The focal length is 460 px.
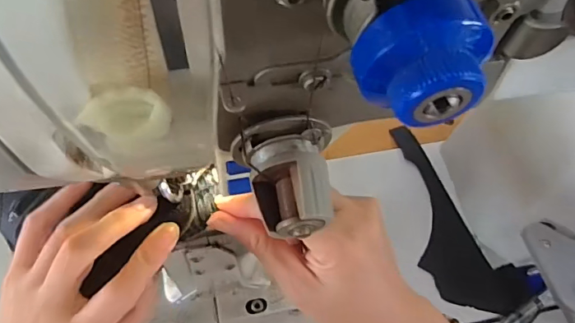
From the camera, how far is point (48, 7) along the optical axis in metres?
0.080

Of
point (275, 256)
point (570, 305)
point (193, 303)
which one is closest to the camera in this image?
point (275, 256)

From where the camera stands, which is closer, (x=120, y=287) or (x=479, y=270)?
(x=120, y=287)

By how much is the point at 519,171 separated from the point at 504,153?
0.060 ft

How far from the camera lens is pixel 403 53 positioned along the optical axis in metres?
0.079

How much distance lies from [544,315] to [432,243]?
111mm

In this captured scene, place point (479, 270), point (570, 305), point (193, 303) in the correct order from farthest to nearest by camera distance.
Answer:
point (479, 270)
point (193, 303)
point (570, 305)

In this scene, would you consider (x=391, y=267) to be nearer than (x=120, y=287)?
No

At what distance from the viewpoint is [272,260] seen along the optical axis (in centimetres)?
23.9

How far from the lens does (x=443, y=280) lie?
43.8 cm

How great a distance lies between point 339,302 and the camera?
0.231m

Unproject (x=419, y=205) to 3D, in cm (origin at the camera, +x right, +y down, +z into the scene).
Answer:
(13.3, 4.4, 47.9)

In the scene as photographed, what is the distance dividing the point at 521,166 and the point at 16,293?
1.174 feet

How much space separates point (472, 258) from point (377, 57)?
0.425 m

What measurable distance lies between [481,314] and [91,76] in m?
0.419

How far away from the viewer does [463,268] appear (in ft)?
1.470

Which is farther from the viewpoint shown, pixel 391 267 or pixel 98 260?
pixel 391 267

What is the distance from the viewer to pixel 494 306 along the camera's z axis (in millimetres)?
431

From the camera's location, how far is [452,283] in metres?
0.438

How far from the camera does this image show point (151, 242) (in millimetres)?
235

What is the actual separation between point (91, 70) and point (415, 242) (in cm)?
40.9

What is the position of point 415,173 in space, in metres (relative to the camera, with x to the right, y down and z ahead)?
(0.133, 0.012, 0.492)

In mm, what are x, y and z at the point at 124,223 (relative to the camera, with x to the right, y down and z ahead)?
(-83, 32, 232)
